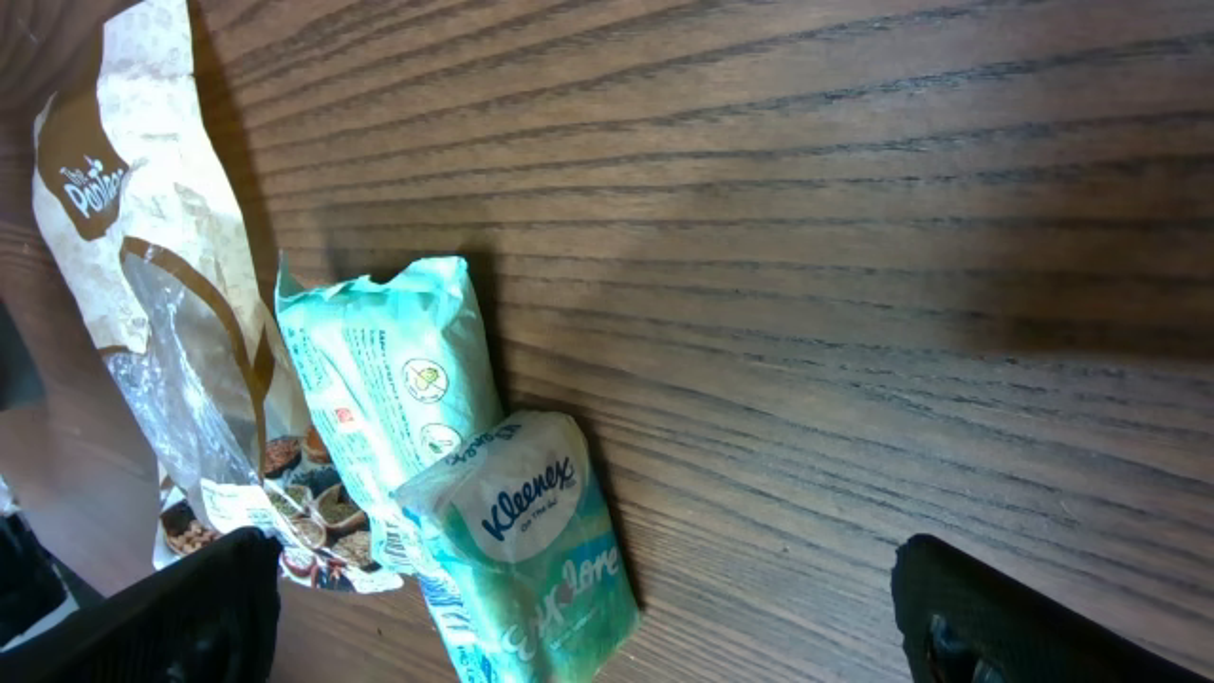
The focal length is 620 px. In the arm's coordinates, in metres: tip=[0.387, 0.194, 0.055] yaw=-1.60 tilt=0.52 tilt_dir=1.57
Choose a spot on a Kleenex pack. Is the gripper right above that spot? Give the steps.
Kleenex pack: pixel (532, 551)
Where the gripper would land: (736, 389)
Gap right in the image ≈ -0.038 m
Gap up in the image ≈ -0.041 m
Image right, in the arm's axes = (cos(yaw), sin(yaw)) = (cos(-1.60), sin(-1.60)) = (-0.029, -1.000)
Image up, in the arm's axes = (-sin(yaw), cos(yaw)) = (1.000, -0.029)
Move = gap right × image right + gap up × image up = -0.038 × (-0.029, -1.000) + (-0.041) × (1.000, -0.029) = (-0.040, 0.039) m
Goal = tip + move = (0.387, 0.194) + (-0.040, 0.039) = (0.347, 0.233) m
Distance to move = √((-0.040)² + 0.039²) = 0.056 m
Lined up (within 0.02 m)? 0.056 ≥ 0.02, so no
